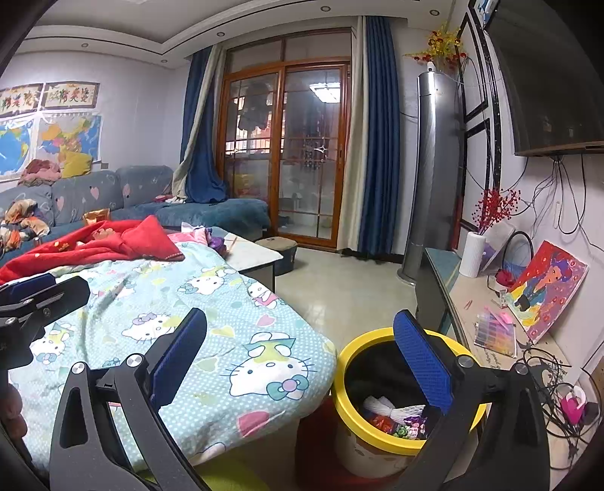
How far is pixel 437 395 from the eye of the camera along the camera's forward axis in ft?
0.20

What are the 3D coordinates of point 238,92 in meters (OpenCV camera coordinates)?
(-0.823, -2.075, 2.509)

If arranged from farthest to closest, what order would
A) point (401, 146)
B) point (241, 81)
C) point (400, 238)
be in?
point (241, 81) → point (400, 238) → point (401, 146)

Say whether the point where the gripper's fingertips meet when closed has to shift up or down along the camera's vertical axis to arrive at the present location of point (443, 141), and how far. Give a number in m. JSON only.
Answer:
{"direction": "up", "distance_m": 0.865}

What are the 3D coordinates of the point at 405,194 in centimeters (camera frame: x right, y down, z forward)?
(99.8, -50.8, 200.6)

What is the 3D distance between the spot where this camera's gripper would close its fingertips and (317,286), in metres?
1.61

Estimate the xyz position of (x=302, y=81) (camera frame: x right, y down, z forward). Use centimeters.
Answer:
(2.6, -195.8, 222.5)

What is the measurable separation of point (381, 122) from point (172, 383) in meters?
2.20

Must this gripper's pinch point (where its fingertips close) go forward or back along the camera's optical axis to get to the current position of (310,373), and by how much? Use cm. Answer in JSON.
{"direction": "forward", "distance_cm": 12.6}

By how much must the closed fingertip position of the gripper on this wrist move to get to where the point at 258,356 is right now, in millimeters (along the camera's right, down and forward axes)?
(-55, 102, 140)

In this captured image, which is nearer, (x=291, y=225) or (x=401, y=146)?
(x=401, y=146)

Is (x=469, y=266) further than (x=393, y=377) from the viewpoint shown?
Yes

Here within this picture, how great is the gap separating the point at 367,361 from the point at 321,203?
231.3 cm

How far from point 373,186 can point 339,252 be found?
0.80m

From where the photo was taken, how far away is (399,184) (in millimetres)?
2000

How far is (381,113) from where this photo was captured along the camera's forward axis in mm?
1735

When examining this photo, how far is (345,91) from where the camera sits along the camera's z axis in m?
2.08

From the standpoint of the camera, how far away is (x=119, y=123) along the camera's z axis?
209.2 cm

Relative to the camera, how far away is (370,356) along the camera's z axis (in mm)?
397

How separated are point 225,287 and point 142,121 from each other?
11.643ft

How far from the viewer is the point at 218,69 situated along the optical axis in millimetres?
2286

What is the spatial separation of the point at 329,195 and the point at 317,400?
2.43 metres

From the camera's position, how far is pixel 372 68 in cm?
162.1

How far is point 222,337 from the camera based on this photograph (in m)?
0.30

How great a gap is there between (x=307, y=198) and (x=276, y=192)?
1.234 ft

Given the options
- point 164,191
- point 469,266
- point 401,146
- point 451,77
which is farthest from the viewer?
point 164,191

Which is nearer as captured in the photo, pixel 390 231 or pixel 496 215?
pixel 496 215
